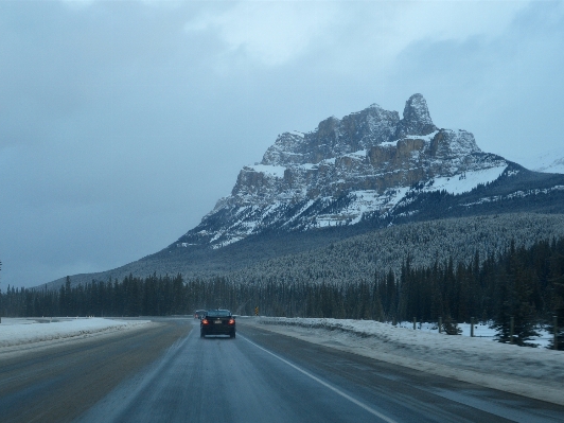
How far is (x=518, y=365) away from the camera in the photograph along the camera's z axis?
52.8 ft

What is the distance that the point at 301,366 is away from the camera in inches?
748

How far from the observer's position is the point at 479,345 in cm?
1982

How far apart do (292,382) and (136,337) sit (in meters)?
25.0

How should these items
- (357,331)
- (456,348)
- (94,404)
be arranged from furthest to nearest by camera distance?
(357,331) > (456,348) > (94,404)

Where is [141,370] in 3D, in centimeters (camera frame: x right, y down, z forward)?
(-378, 428, 1736)

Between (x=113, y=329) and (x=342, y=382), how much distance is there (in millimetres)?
43351

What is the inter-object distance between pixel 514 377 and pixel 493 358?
2.06 metres

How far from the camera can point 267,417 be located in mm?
10201

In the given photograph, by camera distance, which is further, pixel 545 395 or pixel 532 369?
pixel 532 369

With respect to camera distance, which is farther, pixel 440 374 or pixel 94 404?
pixel 440 374

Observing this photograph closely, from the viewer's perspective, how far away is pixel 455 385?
14607mm

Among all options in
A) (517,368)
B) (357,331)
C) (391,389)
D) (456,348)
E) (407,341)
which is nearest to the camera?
(391,389)

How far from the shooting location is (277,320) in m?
71.1

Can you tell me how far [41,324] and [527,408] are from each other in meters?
36.9

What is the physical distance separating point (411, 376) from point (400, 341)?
999 cm

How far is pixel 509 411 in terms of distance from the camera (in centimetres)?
1082

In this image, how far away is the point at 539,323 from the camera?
63.6m

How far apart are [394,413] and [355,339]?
926 inches

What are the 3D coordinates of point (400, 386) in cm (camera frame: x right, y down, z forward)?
(262, 387, 1416)

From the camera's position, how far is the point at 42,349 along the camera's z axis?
89.5 ft

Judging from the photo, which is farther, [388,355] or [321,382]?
[388,355]

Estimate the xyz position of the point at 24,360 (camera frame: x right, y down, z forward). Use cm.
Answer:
(-828, 482, 2085)
